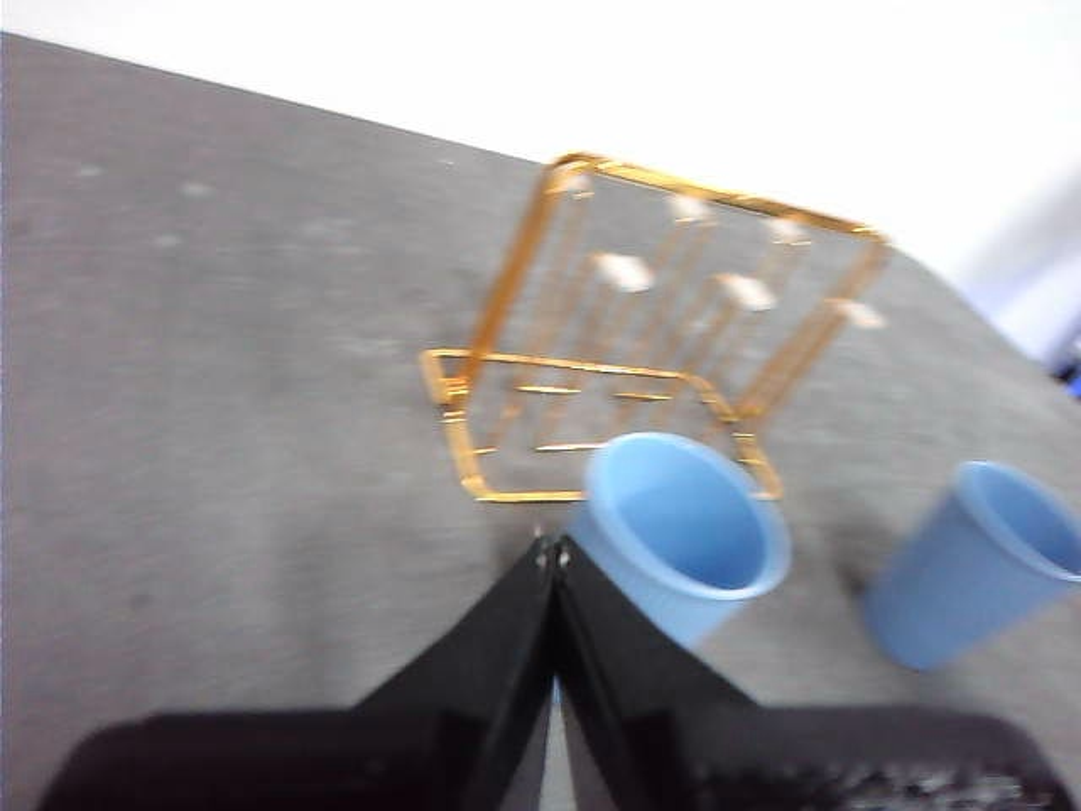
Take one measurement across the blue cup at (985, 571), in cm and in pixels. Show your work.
Actual span ≈ 12.7 cm
Opposite edges: (914, 668), (1046, 490)
Apparent span = √((1046 − 914)² + (668 − 490)²) = 222 px
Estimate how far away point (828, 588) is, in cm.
47.4
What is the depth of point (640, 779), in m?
0.07
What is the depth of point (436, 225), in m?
0.62
